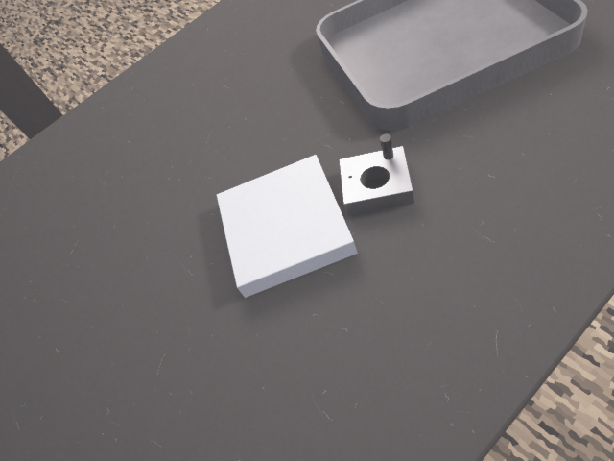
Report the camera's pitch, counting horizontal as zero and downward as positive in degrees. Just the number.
52
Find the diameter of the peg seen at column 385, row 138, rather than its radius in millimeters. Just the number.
13
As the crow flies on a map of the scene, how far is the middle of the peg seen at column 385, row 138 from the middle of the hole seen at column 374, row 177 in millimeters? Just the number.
36
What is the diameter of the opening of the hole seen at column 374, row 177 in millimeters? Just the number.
35
